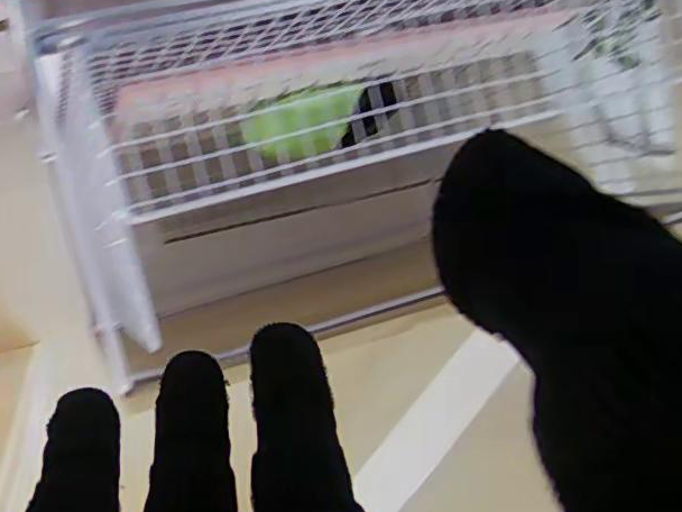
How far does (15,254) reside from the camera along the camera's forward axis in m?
0.445

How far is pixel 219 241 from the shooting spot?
1.667 ft

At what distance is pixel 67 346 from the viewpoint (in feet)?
1.493

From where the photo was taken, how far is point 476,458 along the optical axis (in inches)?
22.34

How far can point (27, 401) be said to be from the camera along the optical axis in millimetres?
439

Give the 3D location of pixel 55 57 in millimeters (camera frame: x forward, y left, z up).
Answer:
(253, 125, 88)

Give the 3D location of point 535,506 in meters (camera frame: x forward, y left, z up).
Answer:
(0.583, -0.165, -0.220)

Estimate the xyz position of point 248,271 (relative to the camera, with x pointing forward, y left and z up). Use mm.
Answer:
(517, 79, -13)

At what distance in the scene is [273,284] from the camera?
522mm

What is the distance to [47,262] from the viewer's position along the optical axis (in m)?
0.454

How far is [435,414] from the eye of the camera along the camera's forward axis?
1.836ft

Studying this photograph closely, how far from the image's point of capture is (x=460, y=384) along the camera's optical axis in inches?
22.57
